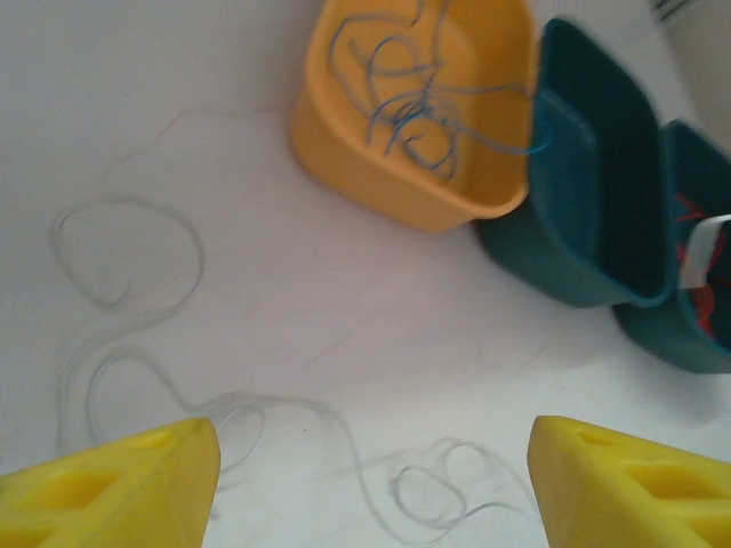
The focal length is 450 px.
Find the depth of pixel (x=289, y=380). 25.0 centimeters.
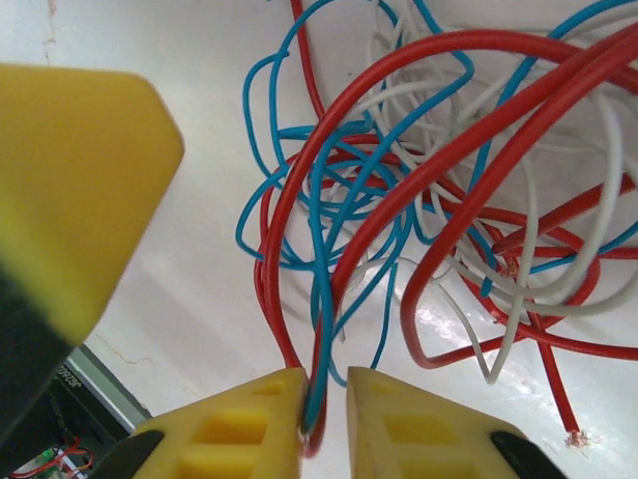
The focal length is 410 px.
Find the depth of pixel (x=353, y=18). 13.1 centimeters.
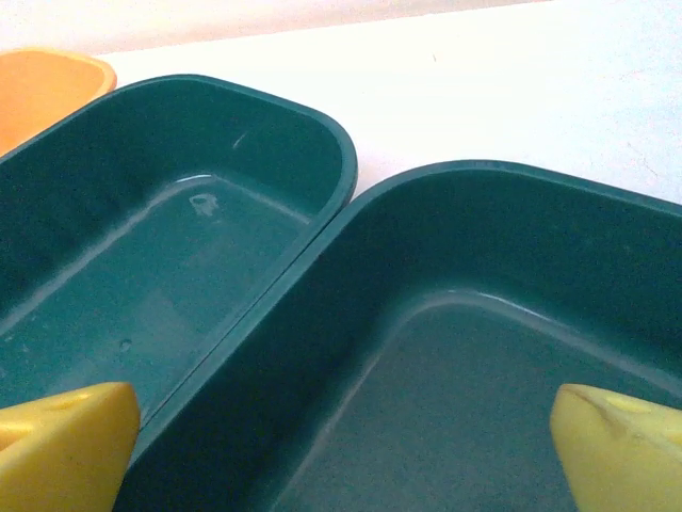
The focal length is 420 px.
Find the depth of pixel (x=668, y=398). 14.6 centimeters.
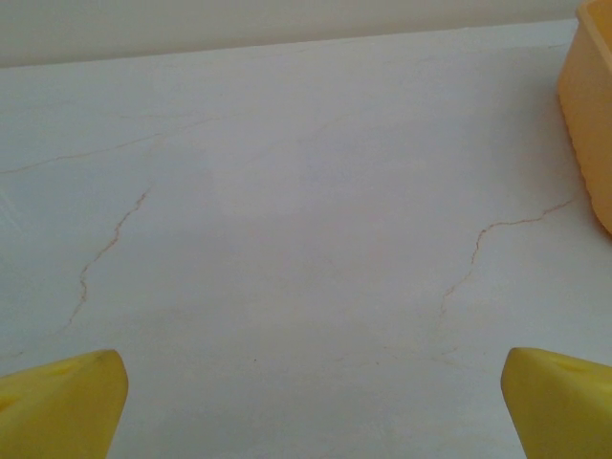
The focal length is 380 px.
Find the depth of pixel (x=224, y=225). 22.2 centimeters.
